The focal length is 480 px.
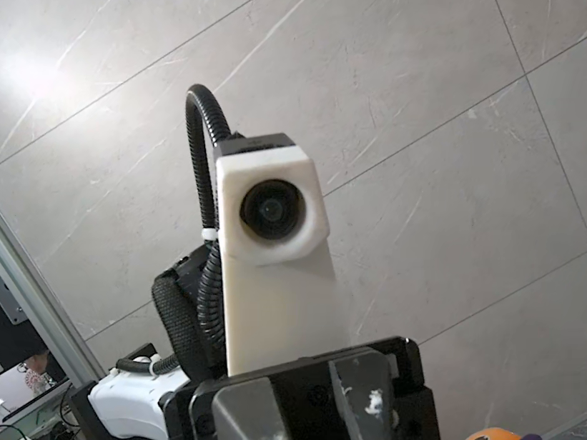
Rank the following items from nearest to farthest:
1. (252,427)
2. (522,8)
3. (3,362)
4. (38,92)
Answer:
(252,427) < (522,8) < (38,92) < (3,362)

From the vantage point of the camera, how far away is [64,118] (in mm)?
729

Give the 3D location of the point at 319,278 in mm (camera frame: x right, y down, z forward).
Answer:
(10, 21, 180)

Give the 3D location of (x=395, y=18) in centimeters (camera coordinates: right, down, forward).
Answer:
(14.2, -25.0, 68.4)

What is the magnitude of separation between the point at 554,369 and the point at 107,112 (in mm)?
743

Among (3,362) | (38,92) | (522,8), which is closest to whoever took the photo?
(522,8)

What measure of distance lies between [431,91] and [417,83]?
22mm

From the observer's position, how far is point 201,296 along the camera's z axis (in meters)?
0.23

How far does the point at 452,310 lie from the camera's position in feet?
2.28

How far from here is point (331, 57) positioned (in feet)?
2.28

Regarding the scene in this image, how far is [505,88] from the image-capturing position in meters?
0.67

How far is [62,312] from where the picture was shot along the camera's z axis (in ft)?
2.44

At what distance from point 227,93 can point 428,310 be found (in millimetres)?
407

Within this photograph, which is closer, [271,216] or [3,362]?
[271,216]

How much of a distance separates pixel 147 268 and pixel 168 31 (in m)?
0.31

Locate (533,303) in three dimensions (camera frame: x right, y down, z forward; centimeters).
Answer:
(36.4, 11.8, 68.2)

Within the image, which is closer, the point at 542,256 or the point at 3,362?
the point at 542,256

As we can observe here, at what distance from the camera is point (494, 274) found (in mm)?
686

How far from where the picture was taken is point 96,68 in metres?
0.72

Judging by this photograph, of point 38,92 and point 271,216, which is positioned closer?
point 271,216

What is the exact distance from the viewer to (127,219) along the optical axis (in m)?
0.73

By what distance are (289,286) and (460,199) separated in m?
0.56

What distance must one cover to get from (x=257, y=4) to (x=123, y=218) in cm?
33.2
